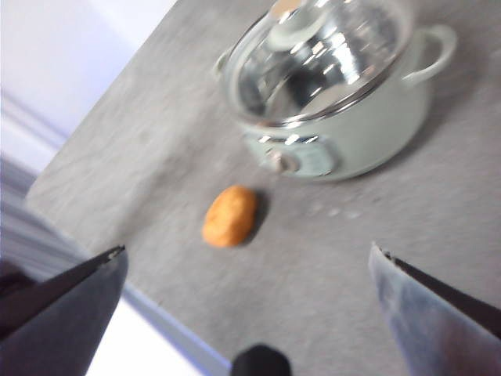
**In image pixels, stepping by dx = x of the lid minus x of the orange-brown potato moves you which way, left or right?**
right

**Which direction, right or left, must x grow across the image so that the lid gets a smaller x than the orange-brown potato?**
left

